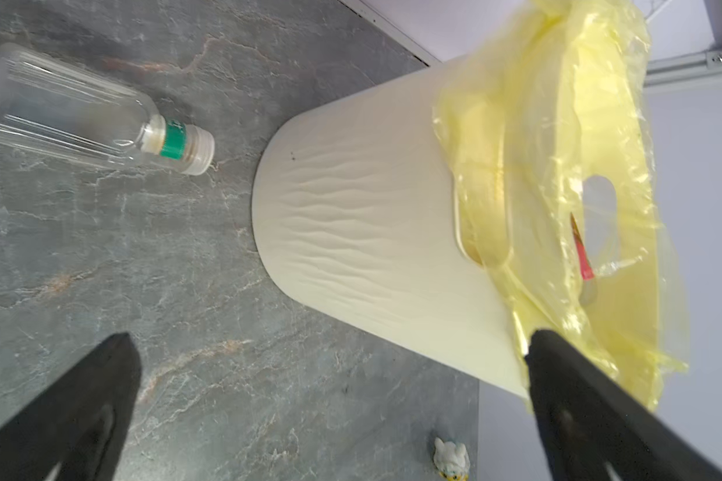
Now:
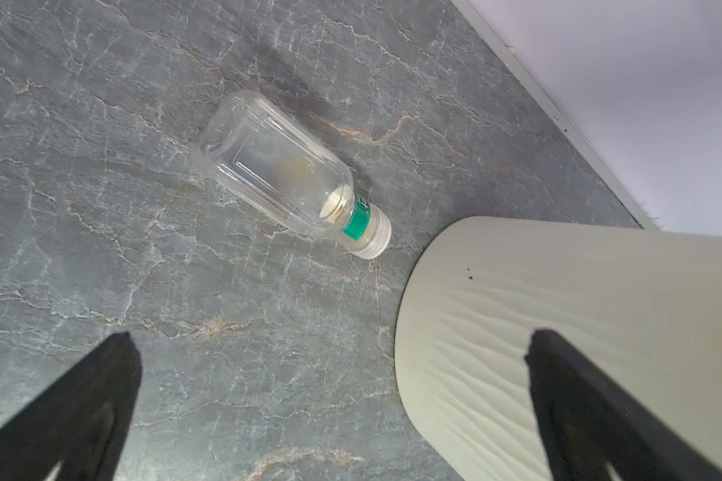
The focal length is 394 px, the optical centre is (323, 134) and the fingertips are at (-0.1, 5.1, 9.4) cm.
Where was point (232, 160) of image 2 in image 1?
[4, 117]
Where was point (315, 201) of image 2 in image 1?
[134, 139]
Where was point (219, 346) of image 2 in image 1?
[70, 297]
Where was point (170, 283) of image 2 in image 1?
out of view
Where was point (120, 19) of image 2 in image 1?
out of view
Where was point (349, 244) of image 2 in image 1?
[177, 167]
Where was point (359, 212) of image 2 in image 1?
[172, 134]
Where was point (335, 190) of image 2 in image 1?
[149, 122]
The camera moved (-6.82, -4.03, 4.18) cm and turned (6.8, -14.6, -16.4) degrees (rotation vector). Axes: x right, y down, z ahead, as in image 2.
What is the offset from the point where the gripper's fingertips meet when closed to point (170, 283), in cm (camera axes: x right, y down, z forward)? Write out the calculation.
In image 1: out of view, so can't triangulate
Depth ~ 27.5 cm
Right of the camera ~ -10.7 cm
Down from the camera ~ 9.7 cm
Offset = (right, down, depth) - fingertips = (-10.7, 9.7, 27.5) - (-0.1, 5.1, 9.4) = (-10.6, 4.6, 18.1) cm
Is that point where the fingertips would close? no
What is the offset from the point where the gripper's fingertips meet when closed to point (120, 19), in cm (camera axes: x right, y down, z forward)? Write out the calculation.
In image 1: out of view, so can't triangulate
Depth ~ 26.5 cm
Right of the camera ~ -13.7 cm
Down from the camera ~ -7.2 cm
Offset = (right, down, depth) - fingertips = (-13.7, -7.2, 26.5) - (-0.1, 5.1, 9.4) = (-13.6, -12.3, 17.1) cm
Is that point where the fingertips would close? no
